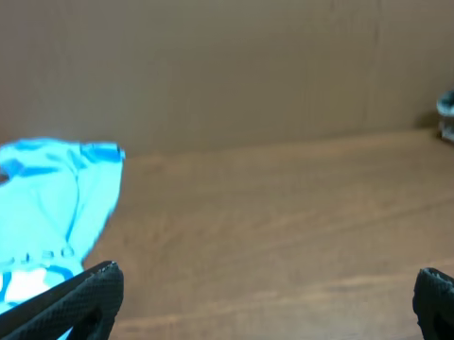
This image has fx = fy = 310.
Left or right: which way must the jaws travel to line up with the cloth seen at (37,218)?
Left.

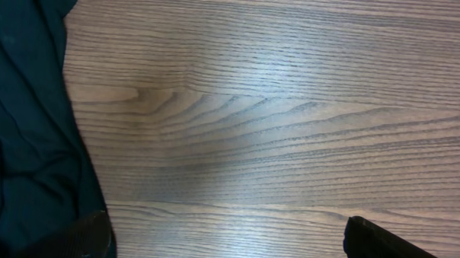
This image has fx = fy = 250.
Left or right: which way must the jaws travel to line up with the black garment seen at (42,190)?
Left.

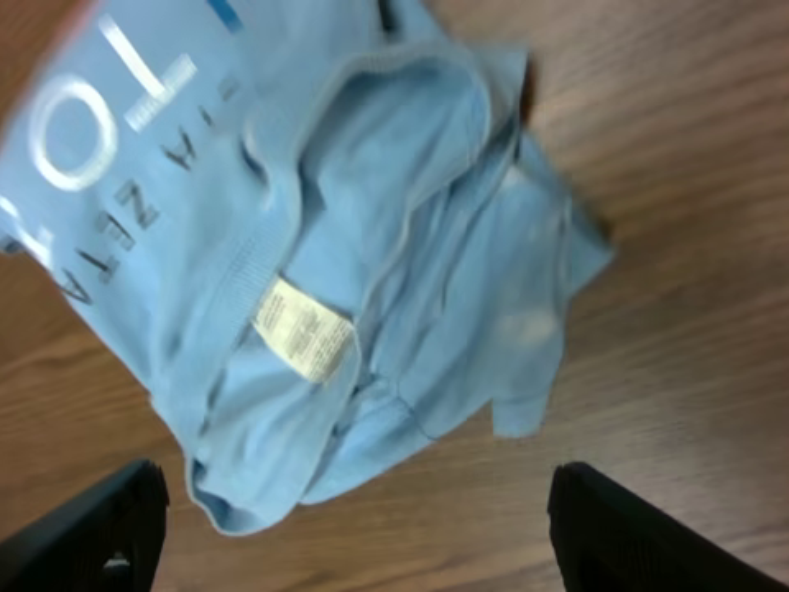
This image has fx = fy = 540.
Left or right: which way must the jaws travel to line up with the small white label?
Left.

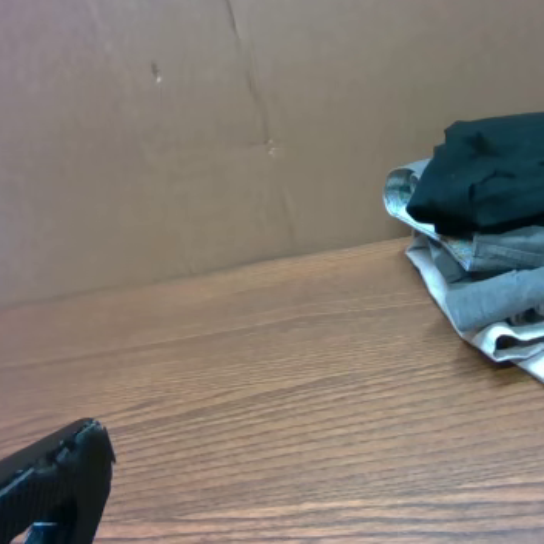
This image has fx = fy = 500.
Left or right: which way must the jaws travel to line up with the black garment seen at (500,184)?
Right.

